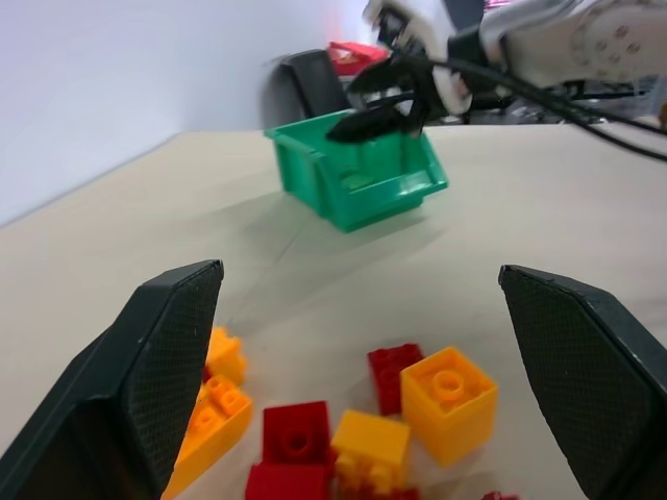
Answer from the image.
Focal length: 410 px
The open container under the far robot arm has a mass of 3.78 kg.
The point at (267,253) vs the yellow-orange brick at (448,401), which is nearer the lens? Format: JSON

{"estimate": "yellow-orange brick at (448,401)"}

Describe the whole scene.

Red and yellow-orange toy bricks are gathered on a pale tabletop between two dark gripper fingers. Farther back, a second robot arm with a dark gripper reaches over an open green bin. A pale wall and some blurry items, including something red, are in the background.

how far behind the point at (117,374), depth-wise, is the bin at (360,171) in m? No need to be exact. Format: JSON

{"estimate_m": 0.45}

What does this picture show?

A wrist or gripper camera looks over a pale tabletop with toy bricks in front and another robot arm reaching over a container behind them.

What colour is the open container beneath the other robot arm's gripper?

Green

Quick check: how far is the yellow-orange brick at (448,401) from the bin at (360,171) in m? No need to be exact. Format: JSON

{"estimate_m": 0.37}

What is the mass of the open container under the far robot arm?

The open container has a mass of 3.78 kg.

